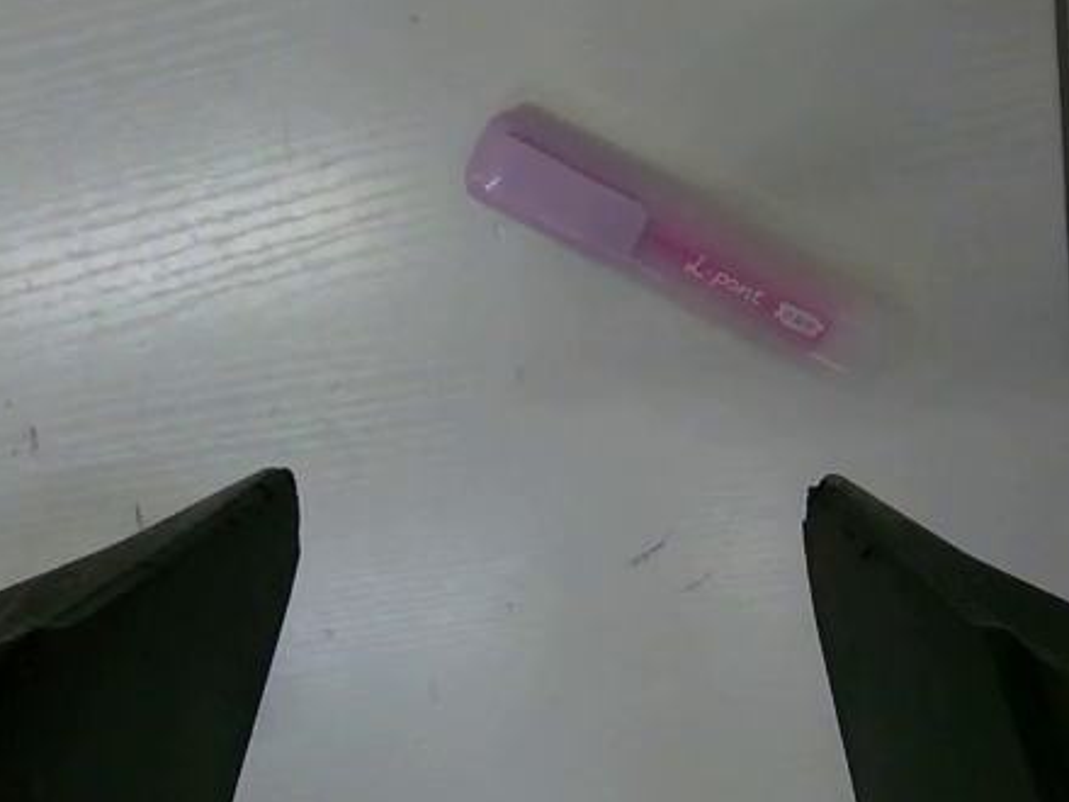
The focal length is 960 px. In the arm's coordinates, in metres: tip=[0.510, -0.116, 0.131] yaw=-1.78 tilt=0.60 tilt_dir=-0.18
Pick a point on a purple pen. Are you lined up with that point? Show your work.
Purple pen: pixel (540, 171)
Going straight down, the gripper lands at: (575, 332)
Gap right in the picture ~ -0.008 m
Gap up in the picture ~ 0.043 m
Picture right, in the arm's axes = (cos(yaw), sin(yaw)) = (cos(-1.78), sin(-1.78)) = (-0.208, -0.978)
Picture up, in the arm's axes = (-sin(yaw), cos(yaw)) = (0.978, -0.208)
Move = gap right * picture right + gap up * picture up = -0.008 * (-0.208, -0.978) + 0.043 * (0.978, -0.208) = (0.044, -0.001) m
New position = tip + move = (0.510, -0.116) + (0.044, -0.001) = (0.554, -0.117) m
Length of the move = sqrt(0.044**2 + (-0.001)**2) = 0.044 m
Lined up (within 0.02 m)? 0.044 >= 0.02, so no
